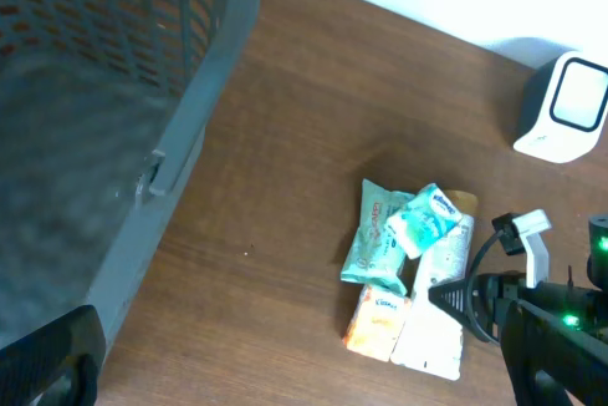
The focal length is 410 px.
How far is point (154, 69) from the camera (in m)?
0.442
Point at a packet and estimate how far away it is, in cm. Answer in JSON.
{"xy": [374, 258], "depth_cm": 47.3}
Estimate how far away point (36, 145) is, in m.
0.451
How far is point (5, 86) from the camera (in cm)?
45.8
